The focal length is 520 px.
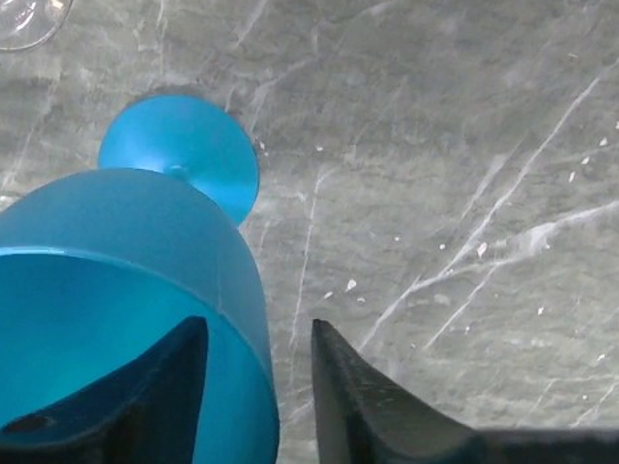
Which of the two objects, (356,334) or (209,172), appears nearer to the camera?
(209,172)

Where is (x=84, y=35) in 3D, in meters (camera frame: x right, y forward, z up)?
(-0.100, 0.230, 0.087)

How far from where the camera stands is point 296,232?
0.854 ft

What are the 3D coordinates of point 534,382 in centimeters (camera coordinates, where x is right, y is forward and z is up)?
(12.5, 29.0, -8.4)

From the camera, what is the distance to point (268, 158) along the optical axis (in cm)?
24.9

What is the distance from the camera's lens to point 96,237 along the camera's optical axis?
0.322 feet

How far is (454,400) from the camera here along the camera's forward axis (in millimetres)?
294

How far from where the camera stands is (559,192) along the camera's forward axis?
0.26 meters

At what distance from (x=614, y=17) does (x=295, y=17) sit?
0.14 meters

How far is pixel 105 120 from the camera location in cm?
24.1

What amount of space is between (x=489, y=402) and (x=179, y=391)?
23.6cm

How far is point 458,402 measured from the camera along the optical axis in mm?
294

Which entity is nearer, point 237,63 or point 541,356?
point 237,63

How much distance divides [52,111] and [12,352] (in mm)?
146

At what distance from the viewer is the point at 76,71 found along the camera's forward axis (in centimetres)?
23.4

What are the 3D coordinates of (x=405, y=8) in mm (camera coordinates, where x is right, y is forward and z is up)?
(41, 229, 94)

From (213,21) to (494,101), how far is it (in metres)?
0.13

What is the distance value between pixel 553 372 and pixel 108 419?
27.4cm

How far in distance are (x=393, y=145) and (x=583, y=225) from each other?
0.337 ft

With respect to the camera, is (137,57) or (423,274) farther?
(423,274)

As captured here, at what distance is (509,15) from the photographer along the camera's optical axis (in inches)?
9.08
